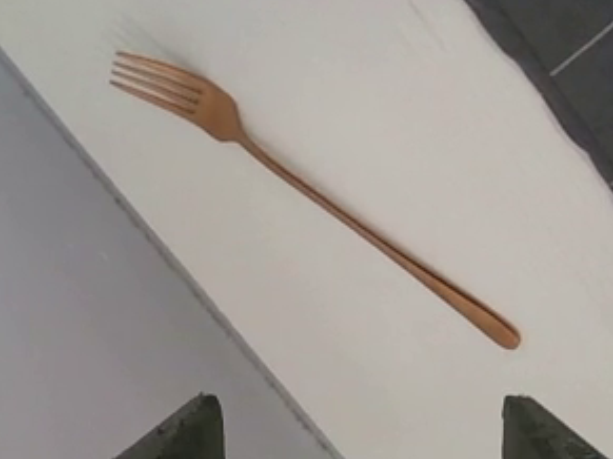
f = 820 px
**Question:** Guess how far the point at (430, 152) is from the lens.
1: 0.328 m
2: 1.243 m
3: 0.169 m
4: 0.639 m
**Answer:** 1: 0.328 m

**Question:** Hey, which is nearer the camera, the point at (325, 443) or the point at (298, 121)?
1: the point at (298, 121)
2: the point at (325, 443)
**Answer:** 1: the point at (298, 121)

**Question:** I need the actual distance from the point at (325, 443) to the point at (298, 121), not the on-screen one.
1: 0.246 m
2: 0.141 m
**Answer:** 1: 0.246 m

